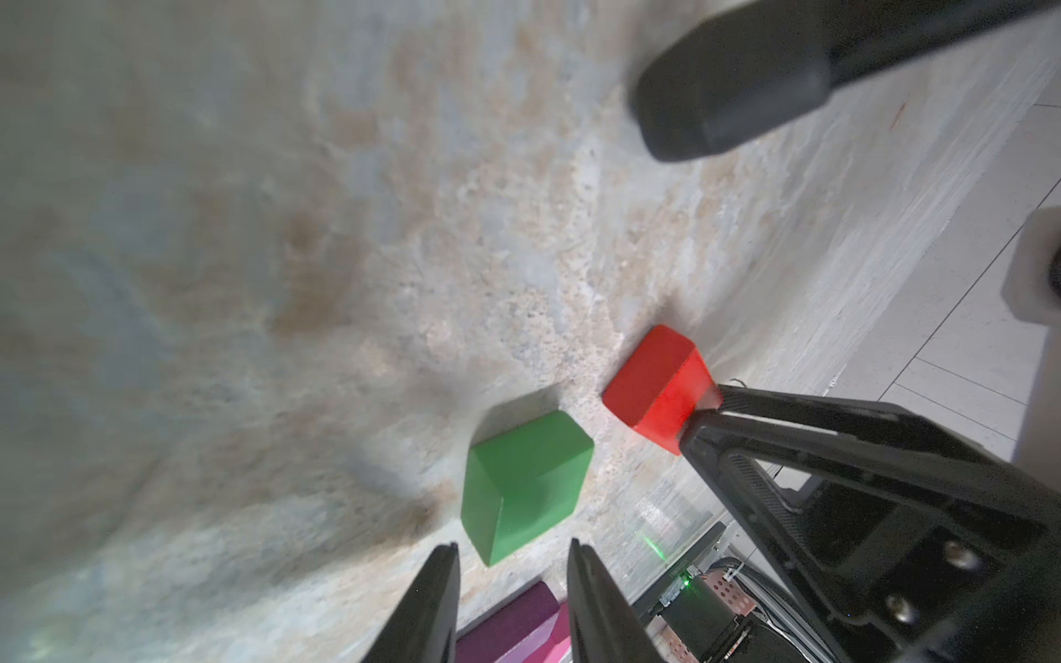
The camera sees the small green block at a depth of 8.6 centimeters.
Measured across, the small green block comes to 4.0 centimeters.
